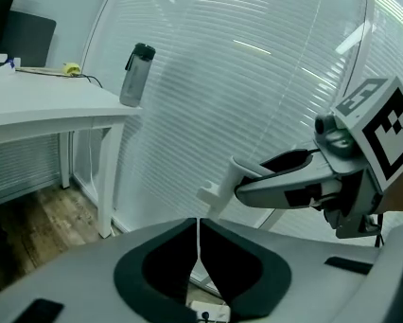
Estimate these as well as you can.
Question: the depth at point [300, 220] in centimetres? Answer in JSON.
Answer: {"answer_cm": 42.9}

Question: What distance separates point [175, 178] from the camera in centimetres? Answer in JSON.
Answer: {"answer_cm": 56.5}

Question: From where this photo was taken, how far away is point [170, 198] in centimetres? Answer in JSON.
Answer: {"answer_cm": 60.4}

Question: Checking: how far is point [288, 48] from my camera right now in centimetres? Answer in JSON.
Answer: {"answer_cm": 30.0}

Question: Tell me how far into the scene point [193, 64] sits, measured from the camera. Report lengths in centimetres. Answer in JSON.
Answer: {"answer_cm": 41.1}

